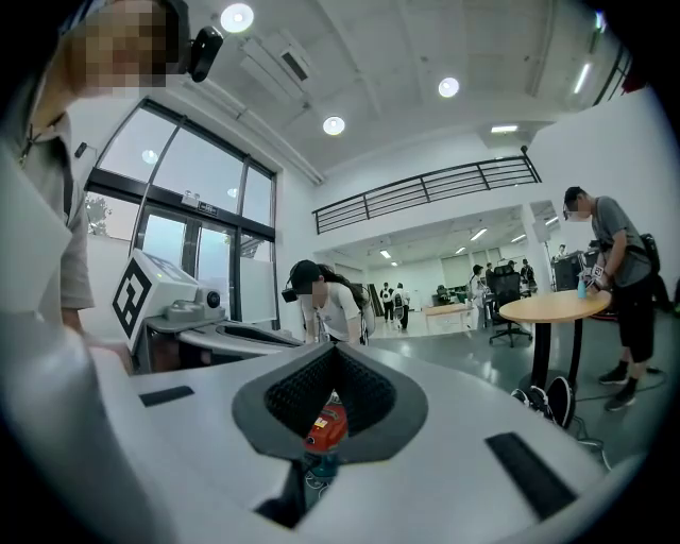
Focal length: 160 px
> Roughly how far is point 276,183 from point 390,166 in the actual scene?
About 3.25 metres.
> Does the gap between the lens and point 289,201 exceed 3 metres? Return a boolean.
true
> How far away from the viewer does point 264,155 sit?
It's about 3.47 metres away.
> From the camera, how far is point 282,271?
Its depth is about 3.65 metres.
> Does the camera see point 214,248 at a greater distance than point 390,166? Return a boolean.
false
> the depth at point 309,169?
4.56 metres, roughly.
> Let me know the depth of point 276,183.
Looks like 4.11 metres.
